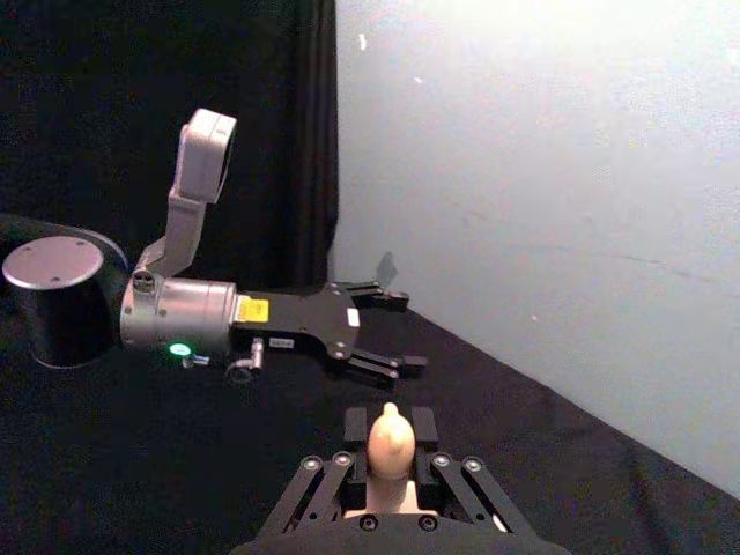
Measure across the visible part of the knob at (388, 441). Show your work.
Real size ≈ 1.5 cm
Endpoints: (368, 441), (415, 441)
Size in pixels = 415 − 368 = 47 px
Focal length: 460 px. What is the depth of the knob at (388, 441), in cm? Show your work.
Depth = focal length × real size / size in pixels = 460 × 1.5 / 47 = 14.7 cm
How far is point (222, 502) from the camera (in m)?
0.347
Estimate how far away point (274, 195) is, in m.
0.979
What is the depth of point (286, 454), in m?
0.404
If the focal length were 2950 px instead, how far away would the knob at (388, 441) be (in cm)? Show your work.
Depth = focal length × real size / size in pixels = 2950 × 1.5 / 47 = 94.1 cm
